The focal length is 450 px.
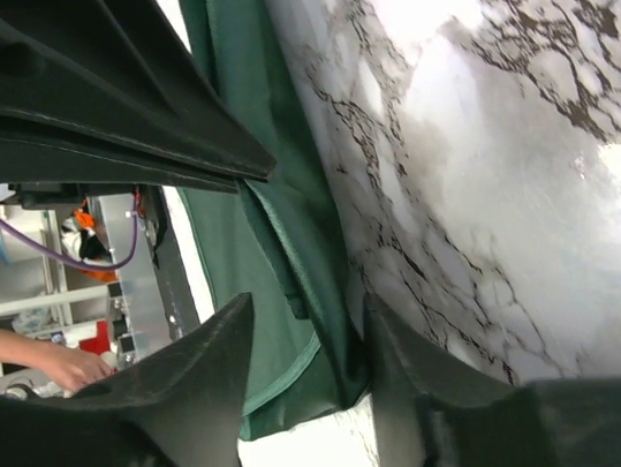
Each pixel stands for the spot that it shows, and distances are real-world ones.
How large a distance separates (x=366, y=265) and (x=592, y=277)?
0.09 metres

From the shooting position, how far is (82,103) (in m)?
0.11

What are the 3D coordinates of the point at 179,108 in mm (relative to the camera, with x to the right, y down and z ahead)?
(-39, -37, 135)

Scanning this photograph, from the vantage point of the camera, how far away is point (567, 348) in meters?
0.11

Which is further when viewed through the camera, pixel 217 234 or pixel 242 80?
pixel 217 234

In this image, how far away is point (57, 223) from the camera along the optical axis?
85.52 inches

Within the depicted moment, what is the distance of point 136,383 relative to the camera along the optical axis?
0.259 ft

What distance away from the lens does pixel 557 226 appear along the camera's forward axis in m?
0.11

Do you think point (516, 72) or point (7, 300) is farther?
point (7, 300)

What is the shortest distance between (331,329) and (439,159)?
0.06 meters

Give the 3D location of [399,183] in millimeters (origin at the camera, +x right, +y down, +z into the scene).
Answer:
(30, -17, 154)

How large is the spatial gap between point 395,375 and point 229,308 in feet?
0.21

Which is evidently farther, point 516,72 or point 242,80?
point 242,80

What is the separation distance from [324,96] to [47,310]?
7.437 ft

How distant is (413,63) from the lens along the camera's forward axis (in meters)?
0.14

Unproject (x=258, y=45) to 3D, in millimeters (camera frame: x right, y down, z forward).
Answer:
(-22, -79, 193)

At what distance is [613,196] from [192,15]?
0.18 m

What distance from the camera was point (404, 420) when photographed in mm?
62

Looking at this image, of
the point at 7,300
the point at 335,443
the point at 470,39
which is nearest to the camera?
the point at 470,39

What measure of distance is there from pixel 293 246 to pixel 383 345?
56mm

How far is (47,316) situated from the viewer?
206.8 cm

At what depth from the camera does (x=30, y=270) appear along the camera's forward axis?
212.6 centimetres

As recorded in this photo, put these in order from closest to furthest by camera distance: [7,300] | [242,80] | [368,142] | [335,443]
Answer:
1. [368,142]
2. [242,80]
3. [335,443]
4. [7,300]
